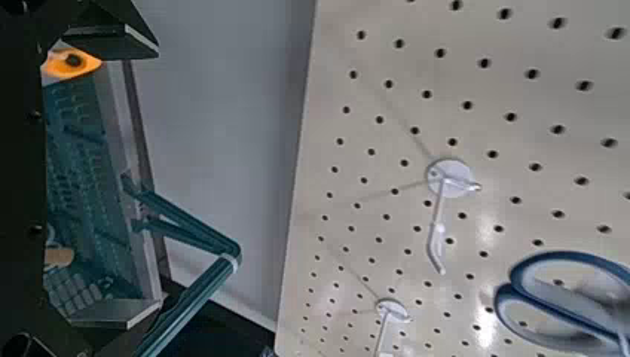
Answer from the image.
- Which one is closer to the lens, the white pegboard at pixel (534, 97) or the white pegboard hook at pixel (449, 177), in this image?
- the white pegboard
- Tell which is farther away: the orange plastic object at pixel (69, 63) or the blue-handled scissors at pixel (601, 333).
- the orange plastic object
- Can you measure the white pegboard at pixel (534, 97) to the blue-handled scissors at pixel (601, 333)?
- 14.0 cm
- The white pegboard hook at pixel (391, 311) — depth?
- 34.7 cm
